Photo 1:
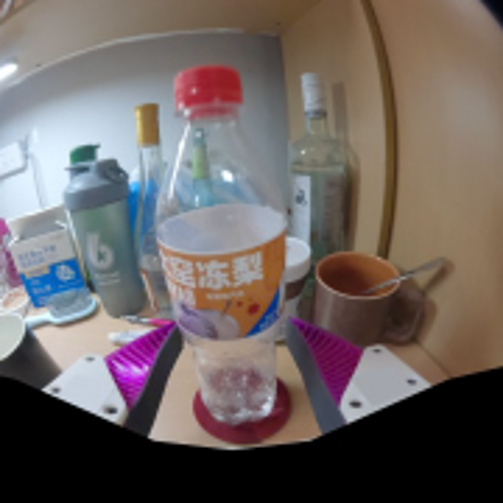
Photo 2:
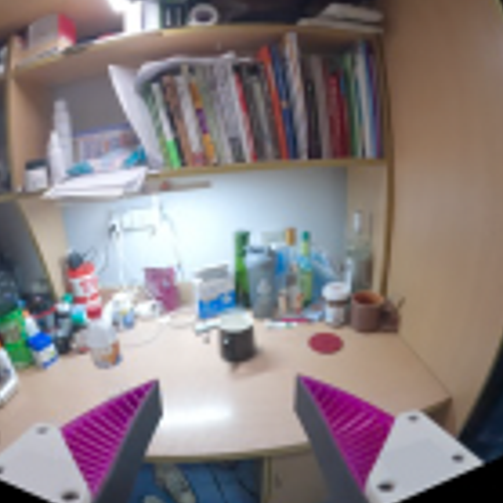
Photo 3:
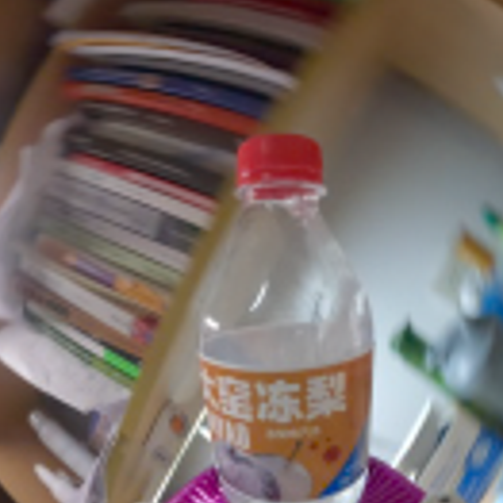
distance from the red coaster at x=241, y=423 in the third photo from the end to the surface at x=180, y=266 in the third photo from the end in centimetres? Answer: roughly 15.7 centimeters
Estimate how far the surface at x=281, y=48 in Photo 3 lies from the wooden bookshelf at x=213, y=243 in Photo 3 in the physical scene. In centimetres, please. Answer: roughly 19.6 centimeters
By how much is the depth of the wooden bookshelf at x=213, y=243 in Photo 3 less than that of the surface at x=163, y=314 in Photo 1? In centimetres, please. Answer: 5.3 centimeters
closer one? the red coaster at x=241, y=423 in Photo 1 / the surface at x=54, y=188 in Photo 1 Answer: the red coaster at x=241, y=423 in Photo 1
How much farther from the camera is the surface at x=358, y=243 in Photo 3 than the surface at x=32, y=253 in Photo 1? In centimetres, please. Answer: 32.8 centimeters
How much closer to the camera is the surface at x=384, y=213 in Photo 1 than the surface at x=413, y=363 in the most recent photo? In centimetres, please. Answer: 11.4 centimeters
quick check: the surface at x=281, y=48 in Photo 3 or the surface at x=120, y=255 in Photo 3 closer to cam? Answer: the surface at x=281, y=48 in Photo 3
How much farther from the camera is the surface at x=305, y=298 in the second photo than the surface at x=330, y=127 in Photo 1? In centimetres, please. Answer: 69.7 centimeters
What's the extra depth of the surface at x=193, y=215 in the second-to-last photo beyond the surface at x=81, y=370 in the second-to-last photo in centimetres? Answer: roughly 43.0 centimeters
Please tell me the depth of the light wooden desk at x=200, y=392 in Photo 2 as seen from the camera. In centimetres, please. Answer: roughly 66.7 centimeters
